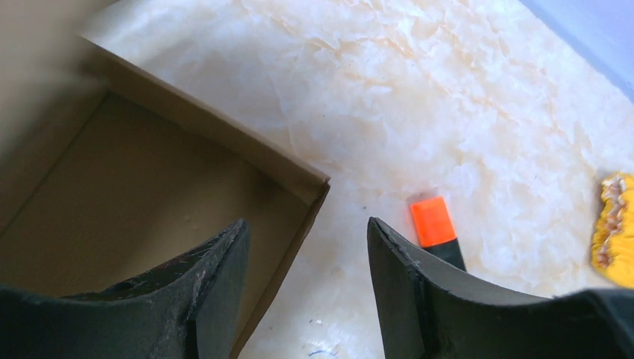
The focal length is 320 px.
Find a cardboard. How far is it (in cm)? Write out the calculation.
Pixel: (135, 170)
Endpoints: (12, 145), (279, 285)
Span in pixels = √((279 - 12)² + (285 - 145)²) = 301 px
Real span ≈ 22.0 cm
Distance = focal length × real span / span in pixels = 320 × 22.0 / 301 = 23.4 cm
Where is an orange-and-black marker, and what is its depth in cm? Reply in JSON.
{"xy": [430, 213], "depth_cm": 23.6}
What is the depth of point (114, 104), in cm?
24.4
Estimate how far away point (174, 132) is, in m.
0.244
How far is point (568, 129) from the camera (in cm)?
27.5
